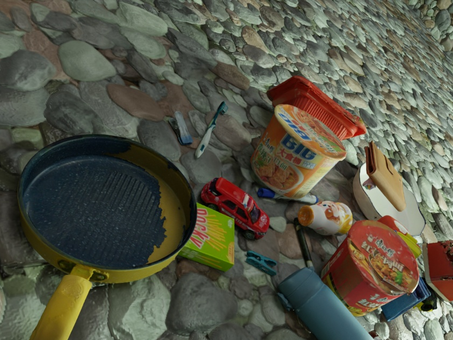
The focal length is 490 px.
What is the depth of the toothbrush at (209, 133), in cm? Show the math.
Opposite edges: (225, 103), (195, 158)
True span parallel to the image plane ~ 11.1 cm
Apparent span = sqrt((225 - 195)**2 + (158 - 103)**2) = 63 px
Depth = focal length * true span / apparent span = 490 * 11.1 / 63 = 86.3 cm
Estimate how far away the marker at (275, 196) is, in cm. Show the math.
Opposite edges: (256, 192), (319, 199)
True span parallel to the image plane ~ 11.5 cm
Apparent span = sqrt((319 - 256)**2 + (199 - 192)**2) = 63 px
Depth = focal length * true span / apparent span = 490 * 11.5 / 63 = 89.4 cm
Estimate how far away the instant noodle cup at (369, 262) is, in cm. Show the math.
Opposite edges: (352, 224), (413, 291)
True span parallel to the image plane ~ 14.7 cm
Apparent span = sqrt((413 - 352)**2 + (291 - 224)**2) = 91 px
Depth = focal length * true span / apparent span = 490 * 14.7 / 91 = 79.2 cm
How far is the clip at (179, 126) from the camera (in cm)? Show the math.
Opposite edges: (174, 112), (191, 144)
True span parallel to the image plane ~ 5.9 cm
Apparent span = sqrt((191 - 174)**2 + (144 - 112)**2) = 36 px
Depth = focal length * true span / apparent span = 490 * 5.9 / 36 = 80.3 cm
